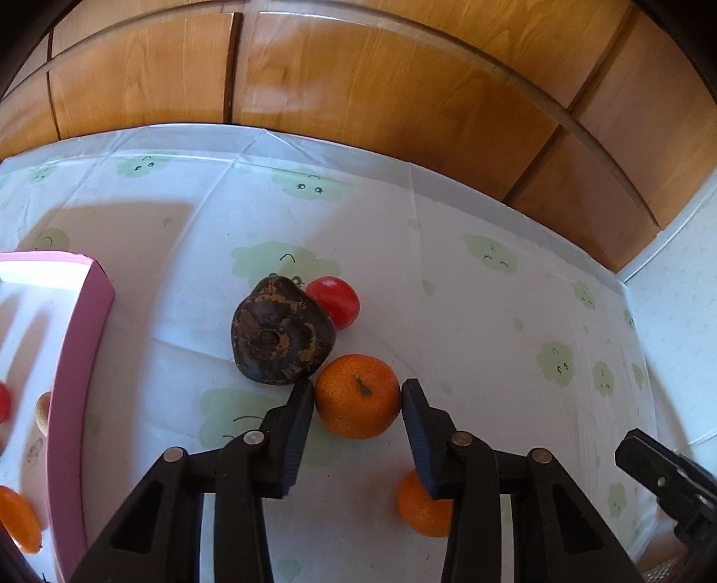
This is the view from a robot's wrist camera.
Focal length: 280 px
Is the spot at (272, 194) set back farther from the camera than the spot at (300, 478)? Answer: Yes
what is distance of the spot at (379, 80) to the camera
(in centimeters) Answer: 21
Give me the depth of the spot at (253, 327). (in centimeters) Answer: 11
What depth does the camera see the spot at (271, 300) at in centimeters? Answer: 11
